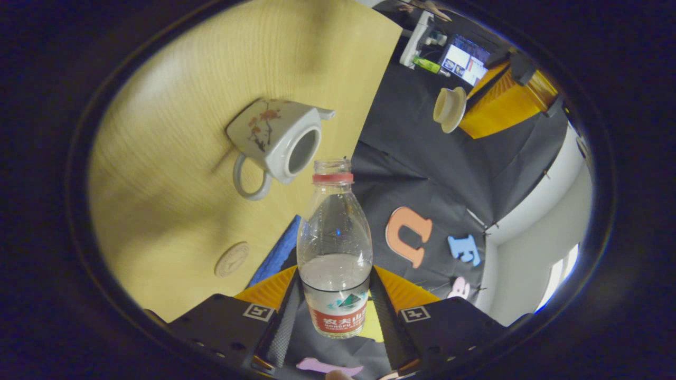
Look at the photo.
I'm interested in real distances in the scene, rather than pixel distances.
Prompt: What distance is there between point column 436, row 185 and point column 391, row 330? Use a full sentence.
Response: Point column 436, row 185 and point column 391, row 330 sit about 0.899 meters from each other.

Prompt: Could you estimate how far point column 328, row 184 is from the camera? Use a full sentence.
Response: Relative to the camera, point column 328, row 184 sits at a depth of 0.115 meters.

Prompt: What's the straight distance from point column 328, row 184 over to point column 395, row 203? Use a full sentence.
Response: From point column 328, row 184 to point column 395, row 203 it is 0.705 meters.

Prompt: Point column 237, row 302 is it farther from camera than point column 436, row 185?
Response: nope

